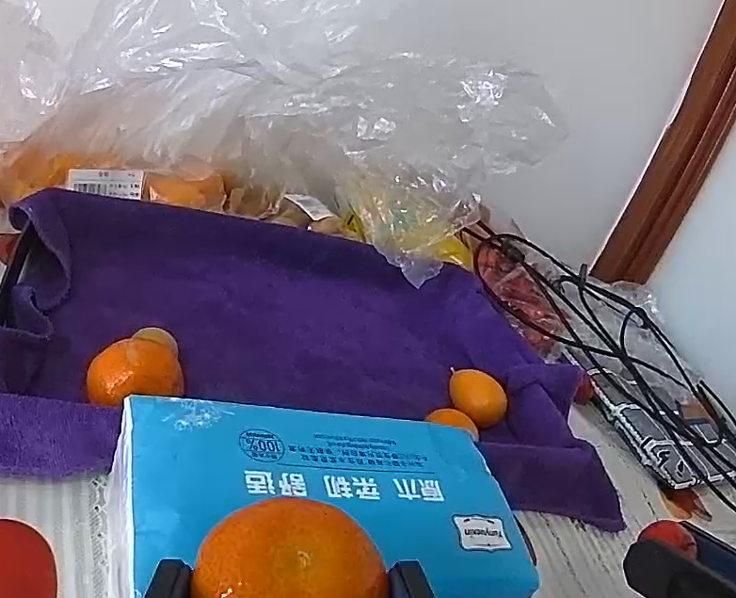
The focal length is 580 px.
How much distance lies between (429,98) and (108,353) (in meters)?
0.225

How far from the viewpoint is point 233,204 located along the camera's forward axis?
40.9cm

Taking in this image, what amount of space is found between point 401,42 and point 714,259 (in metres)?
0.475

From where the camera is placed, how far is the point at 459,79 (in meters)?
0.317

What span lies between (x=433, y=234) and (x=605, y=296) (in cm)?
33.0

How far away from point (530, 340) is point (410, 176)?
0.187 metres

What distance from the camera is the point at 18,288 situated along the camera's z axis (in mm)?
254

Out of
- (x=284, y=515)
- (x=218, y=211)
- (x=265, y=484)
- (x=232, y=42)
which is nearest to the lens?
(x=284, y=515)

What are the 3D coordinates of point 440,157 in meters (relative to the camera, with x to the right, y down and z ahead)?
(0.046, -0.088, 0.350)

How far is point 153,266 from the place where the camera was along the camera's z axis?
366 millimetres

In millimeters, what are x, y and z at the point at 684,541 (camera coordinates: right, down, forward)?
(112, 75, 165)

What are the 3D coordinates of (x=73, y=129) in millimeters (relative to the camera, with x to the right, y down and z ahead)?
(-180, -118, 327)

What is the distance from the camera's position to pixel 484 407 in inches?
13.62

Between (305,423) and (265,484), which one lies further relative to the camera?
(305,423)

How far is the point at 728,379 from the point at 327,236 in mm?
537

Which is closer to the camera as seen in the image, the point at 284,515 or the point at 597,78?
the point at 284,515

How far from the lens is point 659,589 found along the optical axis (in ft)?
0.494

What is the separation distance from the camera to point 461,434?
25.2 cm

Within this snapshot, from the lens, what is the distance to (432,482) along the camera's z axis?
0.695 ft

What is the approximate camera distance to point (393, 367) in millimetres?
376

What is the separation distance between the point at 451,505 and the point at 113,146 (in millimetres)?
310

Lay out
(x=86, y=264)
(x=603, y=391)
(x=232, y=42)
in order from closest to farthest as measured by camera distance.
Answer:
(x=232, y=42), (x=86, y=264), (x=603, y=391)

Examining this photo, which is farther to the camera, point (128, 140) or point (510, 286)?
point (510, 286)
